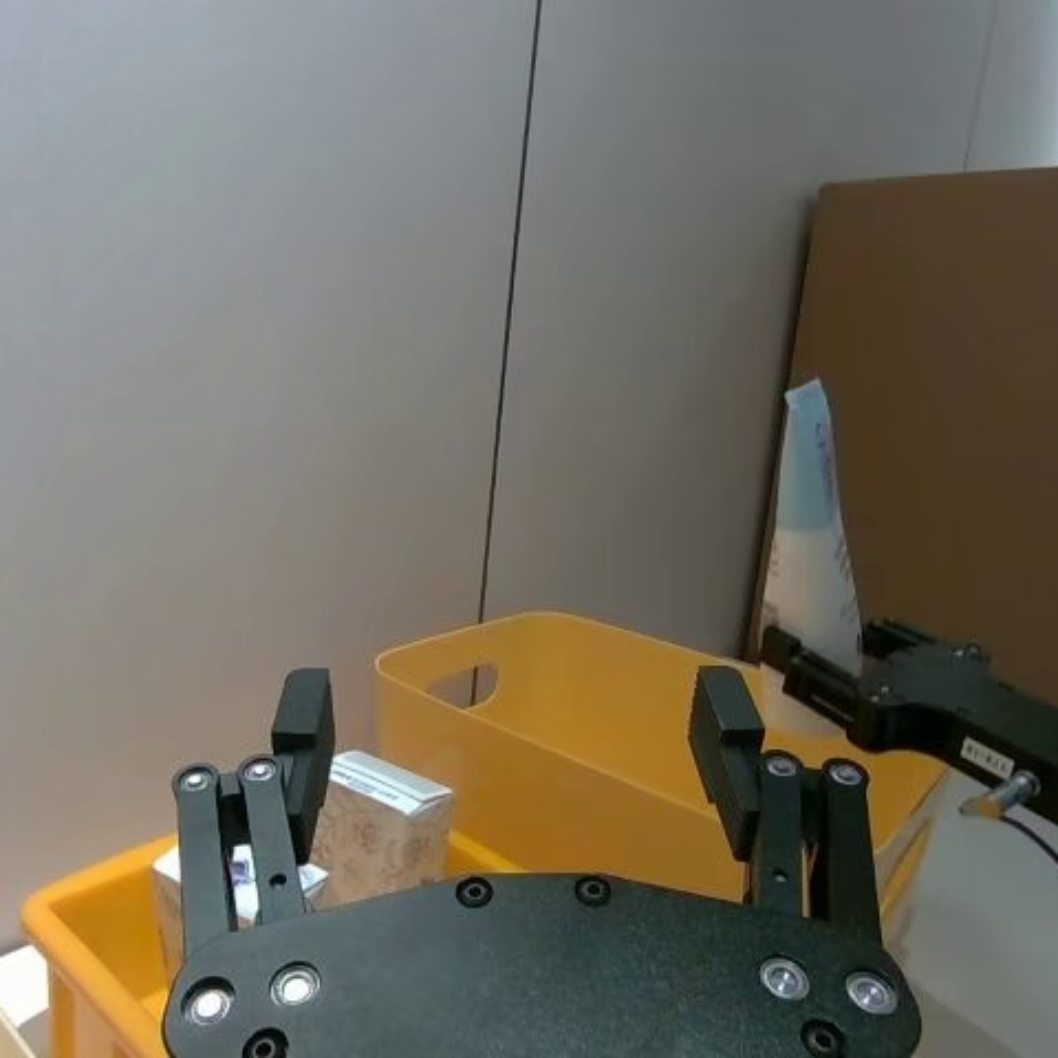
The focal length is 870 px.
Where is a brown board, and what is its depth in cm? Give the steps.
Pixel: (995, 331)
Edges: (991, 175), (991, 649)
Apparent size = 649 - 175 = 474 px
True size ≈ 43.3 cm
Depth = focal length · true size / apparent size = 870 · 43.3 / 474 = 79.5 cm
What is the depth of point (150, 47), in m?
0.382
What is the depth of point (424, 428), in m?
0.556
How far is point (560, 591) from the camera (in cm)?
70.7
